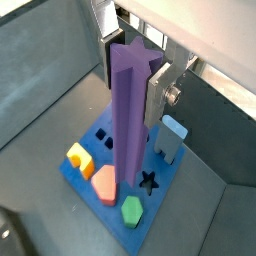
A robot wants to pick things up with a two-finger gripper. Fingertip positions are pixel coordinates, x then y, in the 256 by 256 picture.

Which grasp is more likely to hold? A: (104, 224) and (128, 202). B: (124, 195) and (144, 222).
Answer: B

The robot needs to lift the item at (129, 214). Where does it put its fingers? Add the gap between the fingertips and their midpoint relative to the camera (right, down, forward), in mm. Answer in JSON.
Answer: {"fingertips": [[117, 205], [145, 221]], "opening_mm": 61, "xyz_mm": [12, 133, 322]}

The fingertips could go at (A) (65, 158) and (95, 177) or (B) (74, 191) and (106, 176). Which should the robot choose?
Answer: A

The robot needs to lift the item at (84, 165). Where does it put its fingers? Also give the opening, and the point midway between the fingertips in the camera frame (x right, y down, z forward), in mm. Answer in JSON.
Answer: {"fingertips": [[77, 170], [89, 152]], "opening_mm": 43, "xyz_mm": [-97, 59, 365]}

